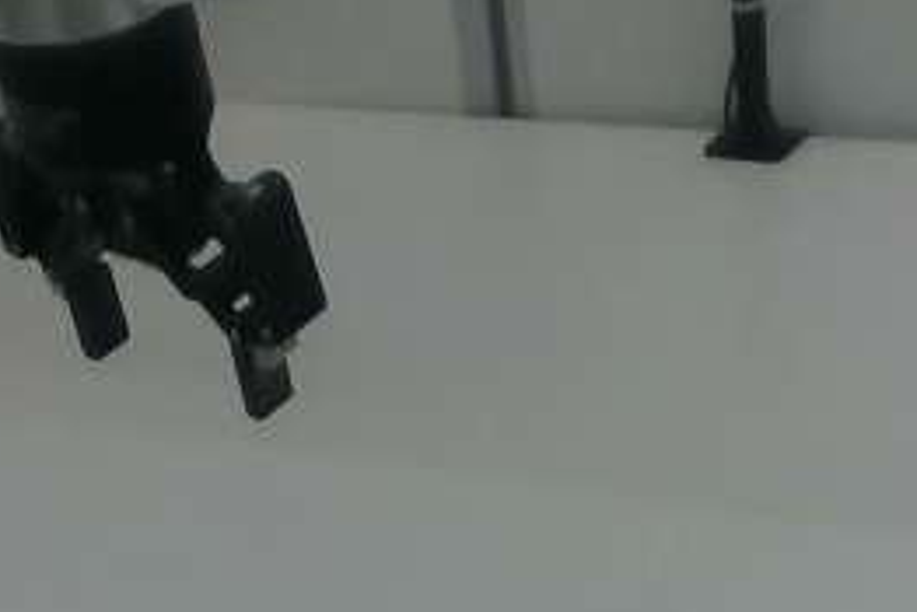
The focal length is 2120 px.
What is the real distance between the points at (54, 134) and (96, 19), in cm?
5.3
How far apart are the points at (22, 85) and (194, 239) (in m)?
0.086
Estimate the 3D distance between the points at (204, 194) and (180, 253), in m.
0.028
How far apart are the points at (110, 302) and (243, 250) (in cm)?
12.7
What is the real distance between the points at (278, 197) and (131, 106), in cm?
6.2
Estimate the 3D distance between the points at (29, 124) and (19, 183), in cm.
8.2
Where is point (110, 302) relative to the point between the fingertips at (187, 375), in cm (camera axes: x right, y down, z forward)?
-3.4, -3.2, 1.4
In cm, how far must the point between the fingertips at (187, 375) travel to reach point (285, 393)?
5.7
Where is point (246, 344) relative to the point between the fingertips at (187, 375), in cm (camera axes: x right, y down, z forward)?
2.9, -0.7, -5.3
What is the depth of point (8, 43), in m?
0.757
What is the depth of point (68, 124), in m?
0.751
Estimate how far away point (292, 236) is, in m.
0.781
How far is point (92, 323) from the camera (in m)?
0.875
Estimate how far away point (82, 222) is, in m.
0.809
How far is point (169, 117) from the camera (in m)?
0.760
